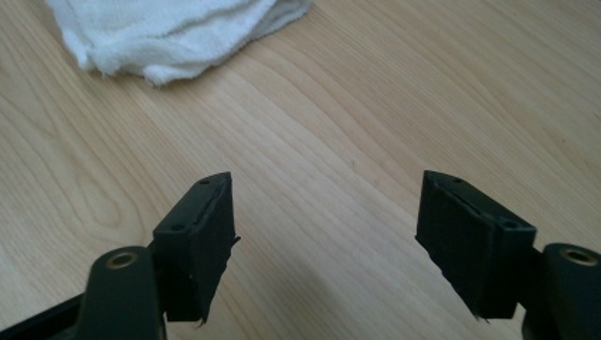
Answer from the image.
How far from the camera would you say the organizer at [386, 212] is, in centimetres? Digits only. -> Organizer not visible
